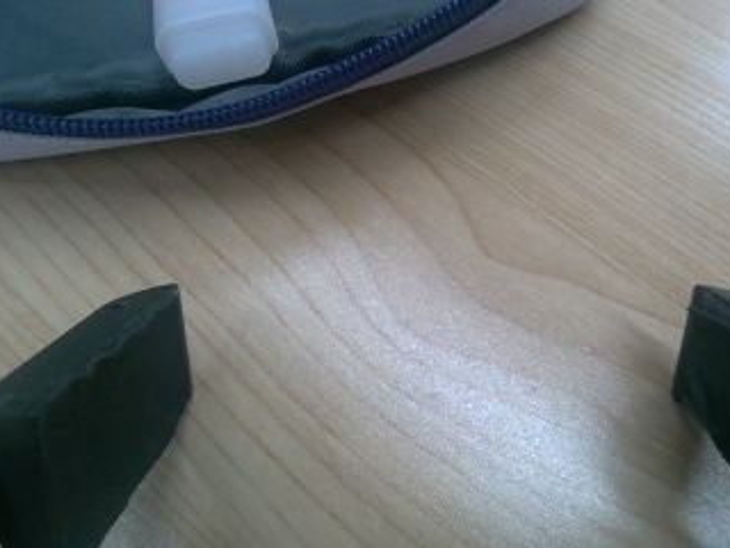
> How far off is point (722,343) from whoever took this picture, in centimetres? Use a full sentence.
In this image, the depth of point (722,343) is roughly 7.1 centimetres.
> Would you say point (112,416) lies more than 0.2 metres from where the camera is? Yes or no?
no
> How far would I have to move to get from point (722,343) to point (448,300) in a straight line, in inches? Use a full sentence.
Going straight from point (722,343) to point (448,300) covers 1.9 inches.
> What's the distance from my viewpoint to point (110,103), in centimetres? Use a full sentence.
In camera coordinates, point (110,103) has a depth of 11.8 centimetres.
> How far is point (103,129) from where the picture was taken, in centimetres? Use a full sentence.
The camera sees point (103,129) at a depth of 9.0 centimetres.
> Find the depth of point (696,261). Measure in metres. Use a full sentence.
The estimated depth of point (696,261) from the camera is 0.105 metres.
